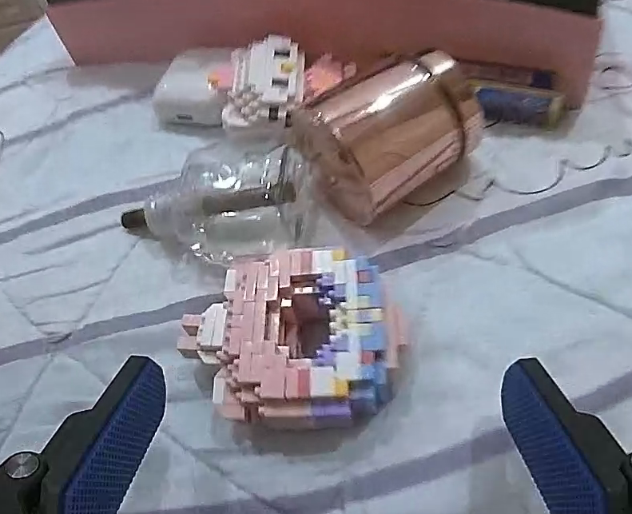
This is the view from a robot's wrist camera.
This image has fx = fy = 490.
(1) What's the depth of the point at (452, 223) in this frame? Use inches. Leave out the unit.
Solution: 6.5
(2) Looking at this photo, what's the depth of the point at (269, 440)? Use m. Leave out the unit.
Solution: 0.136
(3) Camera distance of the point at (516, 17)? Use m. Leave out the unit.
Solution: 0.159
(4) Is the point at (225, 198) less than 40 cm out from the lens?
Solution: Yes.
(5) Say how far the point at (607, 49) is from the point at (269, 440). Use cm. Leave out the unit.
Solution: 23.2
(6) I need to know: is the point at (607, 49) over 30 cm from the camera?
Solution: No.
